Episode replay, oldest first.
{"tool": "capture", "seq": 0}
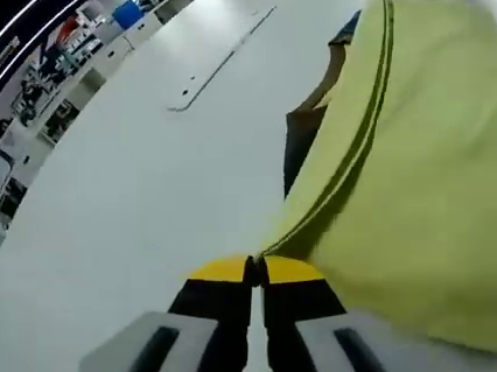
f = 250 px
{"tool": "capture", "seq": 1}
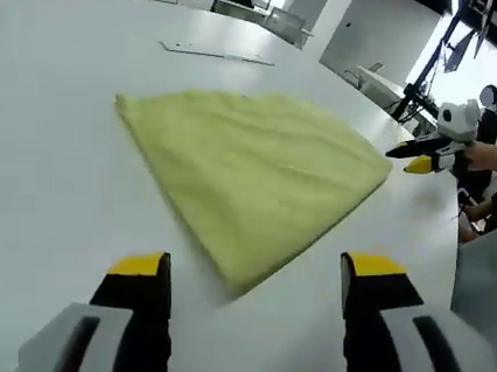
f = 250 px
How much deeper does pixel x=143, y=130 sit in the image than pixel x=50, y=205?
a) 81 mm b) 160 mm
a
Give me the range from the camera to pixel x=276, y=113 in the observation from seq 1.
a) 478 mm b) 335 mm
b
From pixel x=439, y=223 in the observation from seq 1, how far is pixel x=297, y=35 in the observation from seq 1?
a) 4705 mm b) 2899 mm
b
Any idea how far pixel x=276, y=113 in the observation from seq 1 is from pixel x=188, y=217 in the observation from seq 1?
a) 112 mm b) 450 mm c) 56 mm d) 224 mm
d
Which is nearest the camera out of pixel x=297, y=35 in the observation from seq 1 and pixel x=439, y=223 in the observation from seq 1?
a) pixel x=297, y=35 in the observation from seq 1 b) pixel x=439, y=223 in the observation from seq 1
b
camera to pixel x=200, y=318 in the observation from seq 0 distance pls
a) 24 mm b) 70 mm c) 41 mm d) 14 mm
b
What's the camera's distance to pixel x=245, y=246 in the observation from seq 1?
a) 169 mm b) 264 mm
a
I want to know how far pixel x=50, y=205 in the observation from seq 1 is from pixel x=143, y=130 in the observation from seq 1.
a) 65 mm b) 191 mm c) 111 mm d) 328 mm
c
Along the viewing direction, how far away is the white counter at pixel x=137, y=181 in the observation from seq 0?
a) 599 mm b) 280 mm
b
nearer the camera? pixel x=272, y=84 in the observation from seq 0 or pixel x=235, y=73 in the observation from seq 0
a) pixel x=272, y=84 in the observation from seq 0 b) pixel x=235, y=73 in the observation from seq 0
a
